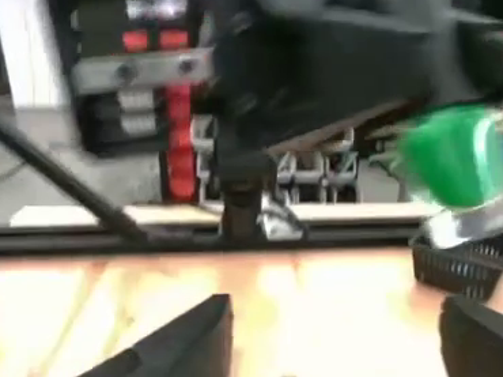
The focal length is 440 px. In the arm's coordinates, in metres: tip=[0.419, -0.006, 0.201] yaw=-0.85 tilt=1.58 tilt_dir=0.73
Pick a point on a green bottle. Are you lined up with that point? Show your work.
Green bottle: at (453, 149)
Where the gripper would land if it went straight down: below the image
Offset right in the image: about 0.030 m
Offset up in the image: about 0.013 m
Image right, in the arm's axes = (cos(yaw), sin(yaw)) = (cos(-0.85), sin(-0.85)) = (0.660, -0.751)
Image up, in the arm's axes = (-sin(yaw), cos(yaw)) = (0.751, 0.660)
Move = offset right * image right + offset up * image up = 0.030 * (0.660, -0.751) + 0.013 * (0.751, 0.660) = (0.030, -0.014) m
New position = tip + move = (0.419, -0.006) + (0.030, -0.014) = (0.449, -0.020) m
Distance to move = sqrt(0.030^2 + (-0.014)^2) = 0.033 m
Lined up (within 0.02 m)? 0.033 >= 0.02, so no
